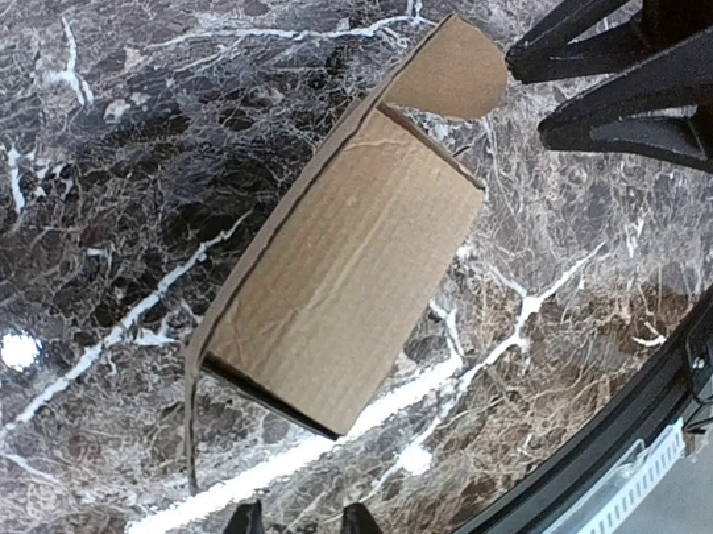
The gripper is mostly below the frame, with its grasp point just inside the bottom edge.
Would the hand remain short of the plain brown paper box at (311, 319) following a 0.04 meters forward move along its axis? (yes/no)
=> Yes
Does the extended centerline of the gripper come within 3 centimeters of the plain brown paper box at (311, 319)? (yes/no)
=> Yes
